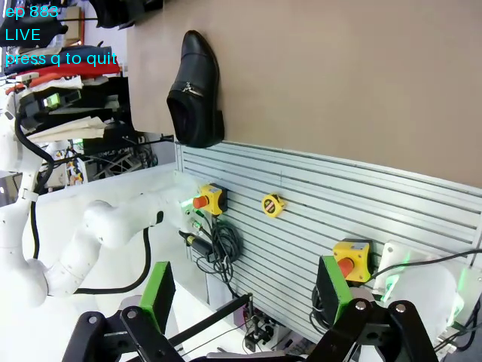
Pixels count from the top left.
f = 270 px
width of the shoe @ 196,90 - 10.8 cm
